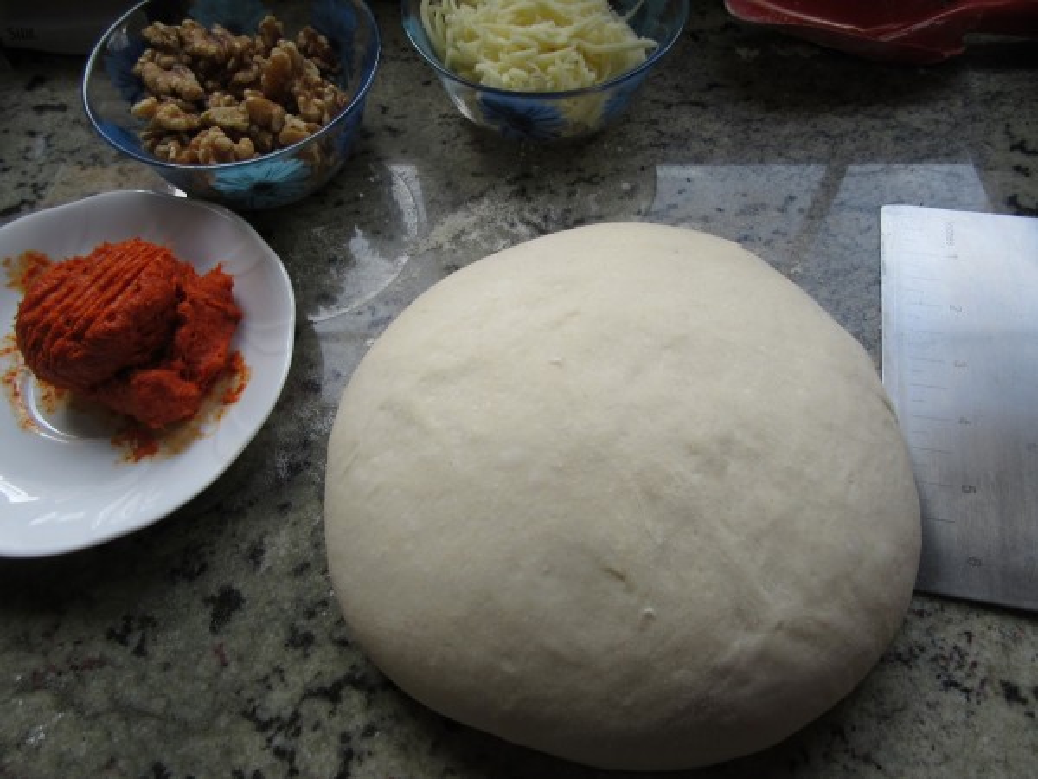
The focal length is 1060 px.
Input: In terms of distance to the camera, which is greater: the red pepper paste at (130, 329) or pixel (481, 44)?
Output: Looks like pixel (481, 44).
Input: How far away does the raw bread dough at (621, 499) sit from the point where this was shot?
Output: About 32.3 centimeters from the camera.
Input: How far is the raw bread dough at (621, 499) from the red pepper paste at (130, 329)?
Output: roughly 19.9 centimeters
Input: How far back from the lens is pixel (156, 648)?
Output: Its depth is about 38.5 centimeters.
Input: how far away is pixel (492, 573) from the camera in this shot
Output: Roughly 32.5 centimeters from the viewpoint.
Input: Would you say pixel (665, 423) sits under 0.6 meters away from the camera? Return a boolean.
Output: true
